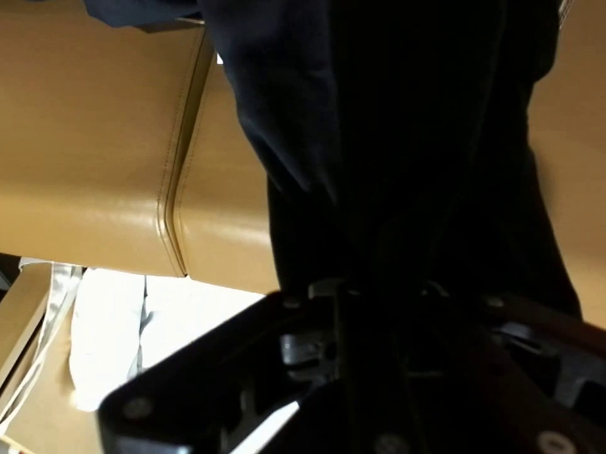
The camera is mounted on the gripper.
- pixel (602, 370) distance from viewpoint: 10.2 centimeters.
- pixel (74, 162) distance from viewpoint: 49.1 centimeters.
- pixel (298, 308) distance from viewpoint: 12.0 centimeters.
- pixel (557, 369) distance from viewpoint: 11.1 centimeters.
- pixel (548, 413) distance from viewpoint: 7.6 centimeters.
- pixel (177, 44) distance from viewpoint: 52.1 centimeters.
